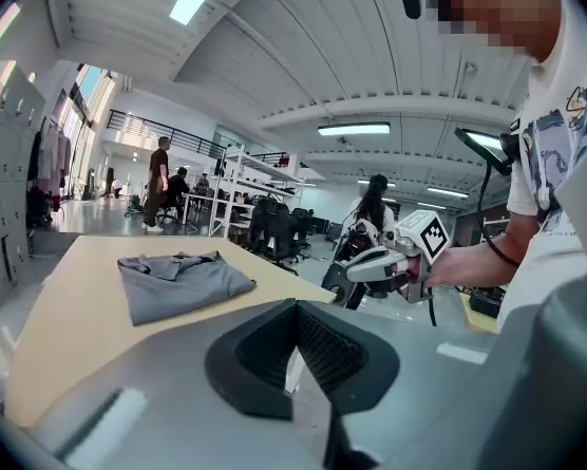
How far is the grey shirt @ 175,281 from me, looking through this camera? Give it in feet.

1.5 feet, roughly.

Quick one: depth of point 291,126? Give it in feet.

Depth: 9.5 feet.

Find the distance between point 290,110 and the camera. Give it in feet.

Roughly 7.8 feet.

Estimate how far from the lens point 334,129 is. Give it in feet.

That's 7.1 feet.

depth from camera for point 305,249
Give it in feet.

14.9 feet or so.

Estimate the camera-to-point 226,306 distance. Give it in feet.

The camera is 1.5 feet from point 226,306.

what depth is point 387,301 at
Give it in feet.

7.3 feet.

